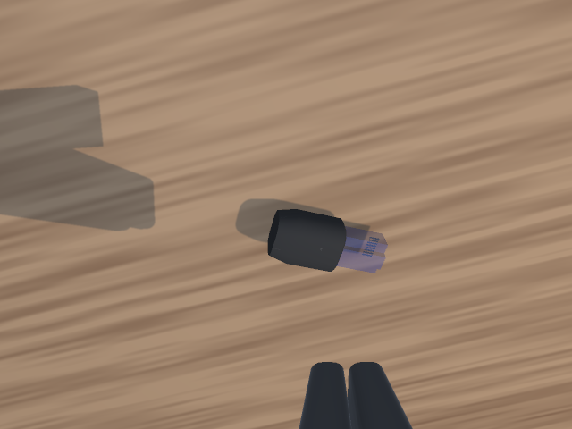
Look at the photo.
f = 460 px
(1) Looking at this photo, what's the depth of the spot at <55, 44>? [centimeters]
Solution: From the lens, the spot at <55, 44> is about 11.9 cm away.
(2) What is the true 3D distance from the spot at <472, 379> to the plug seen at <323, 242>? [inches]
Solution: A straight line from the spot at <472, 379> to the plug seen at <323, 242> would be 4.4 in long.
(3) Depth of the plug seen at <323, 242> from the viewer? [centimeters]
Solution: From the lens, the plug seen at <323, 242> is about 13.9 cm away.
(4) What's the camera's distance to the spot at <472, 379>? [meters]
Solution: The estimated depth of the spot at <472, 379> from the camera is 0.198 m.
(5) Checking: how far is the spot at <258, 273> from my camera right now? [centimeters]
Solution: The camera sees the spot at <258, 273> at a depth of 16.1 cm.
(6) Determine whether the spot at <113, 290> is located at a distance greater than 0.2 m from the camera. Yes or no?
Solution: No
